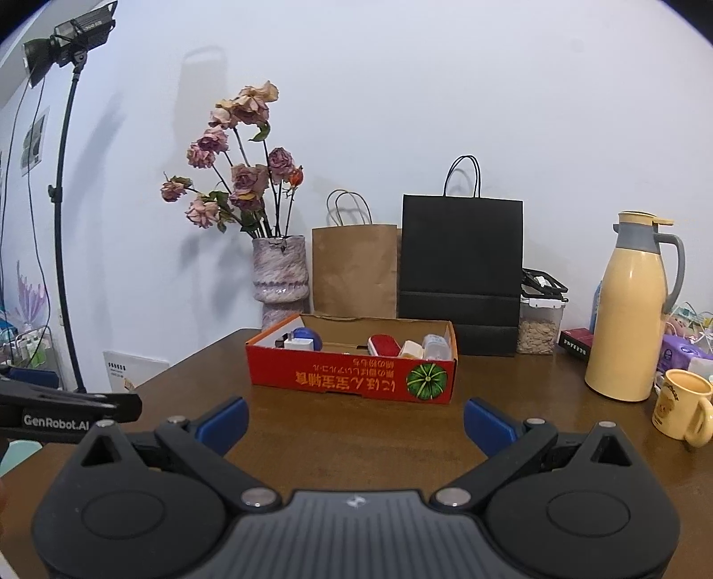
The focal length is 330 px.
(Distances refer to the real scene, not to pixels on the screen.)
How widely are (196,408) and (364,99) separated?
0.763 m

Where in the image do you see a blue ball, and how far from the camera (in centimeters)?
[307, 335], 60.4 centimeters

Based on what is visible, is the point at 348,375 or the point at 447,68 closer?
the point at 348,375

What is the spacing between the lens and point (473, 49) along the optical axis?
58.5 cm

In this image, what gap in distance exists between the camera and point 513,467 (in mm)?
65

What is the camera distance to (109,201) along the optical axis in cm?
90.7

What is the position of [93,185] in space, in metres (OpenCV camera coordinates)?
(-1.047, -0.539, 0.907)

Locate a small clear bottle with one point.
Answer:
[434, 347]

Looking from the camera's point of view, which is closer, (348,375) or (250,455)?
(250,455)

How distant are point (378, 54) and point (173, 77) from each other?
2.267 ft

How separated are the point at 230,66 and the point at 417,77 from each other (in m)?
0.555

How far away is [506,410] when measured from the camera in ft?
1.427

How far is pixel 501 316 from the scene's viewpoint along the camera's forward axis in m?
0.635

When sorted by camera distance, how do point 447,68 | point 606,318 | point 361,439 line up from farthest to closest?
point 447,68 > point 606,318 > point 361,439

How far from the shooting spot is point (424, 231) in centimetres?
64.3

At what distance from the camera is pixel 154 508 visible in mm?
45

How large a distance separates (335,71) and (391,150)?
0.279 meters

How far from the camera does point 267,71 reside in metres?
0.702

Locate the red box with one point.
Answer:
[351, 375]

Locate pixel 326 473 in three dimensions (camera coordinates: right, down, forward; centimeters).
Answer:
(-3.4, 16.0, 32.2)
